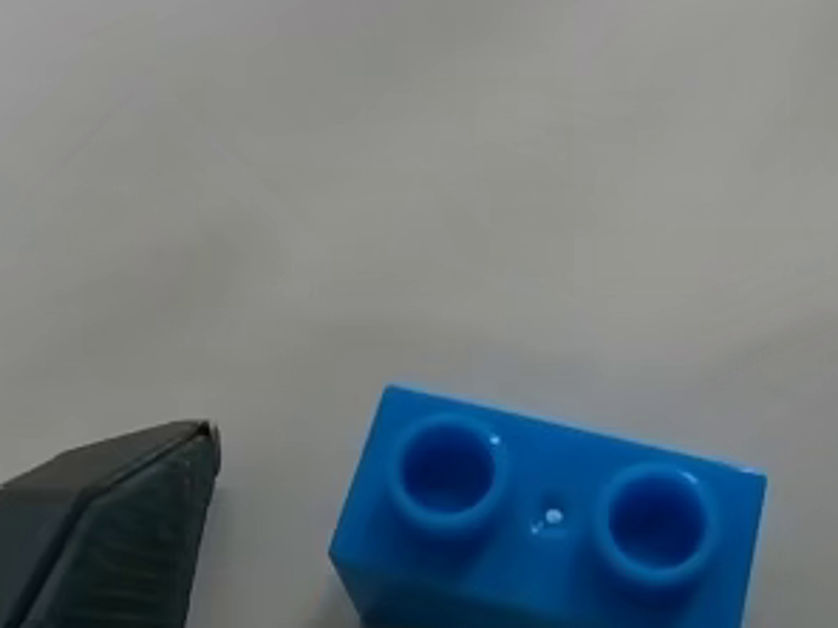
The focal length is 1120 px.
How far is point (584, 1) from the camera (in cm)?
12.8
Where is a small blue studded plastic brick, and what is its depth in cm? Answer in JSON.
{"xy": [550, 547], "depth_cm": 8.2}
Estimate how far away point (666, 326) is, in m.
0.11
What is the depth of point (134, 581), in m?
0.08
